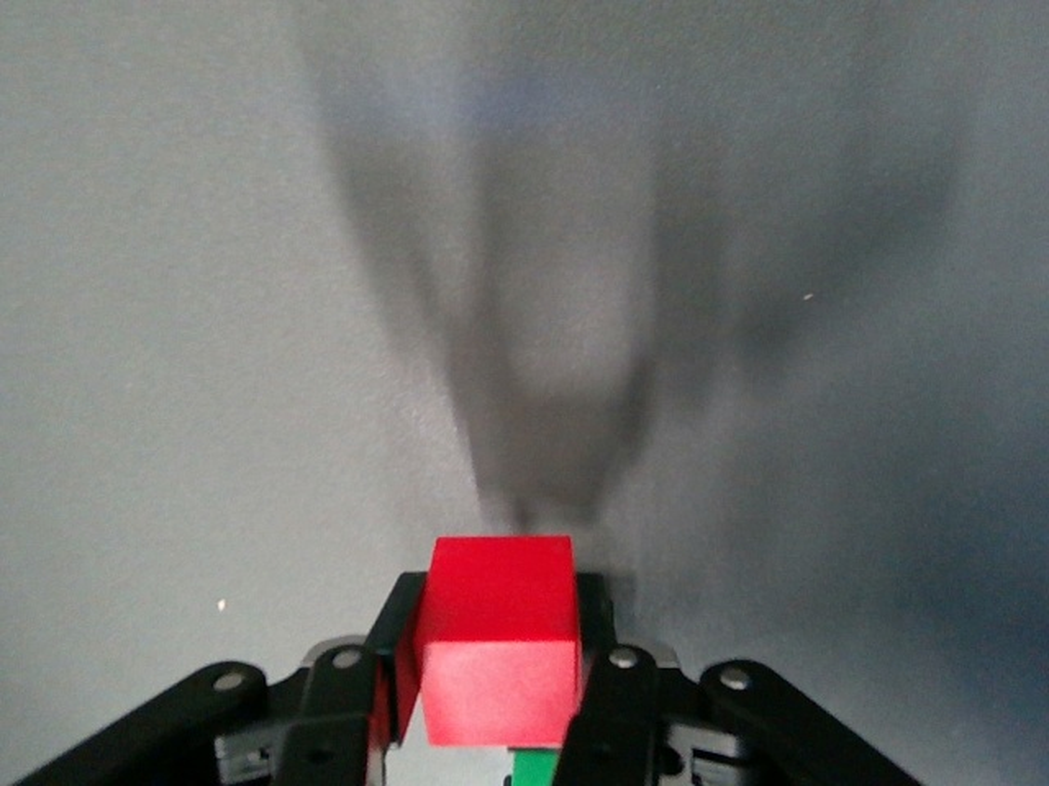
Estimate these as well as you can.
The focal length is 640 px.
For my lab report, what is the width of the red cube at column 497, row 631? 3.3 cm
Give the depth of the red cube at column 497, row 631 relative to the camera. 12.5 cm
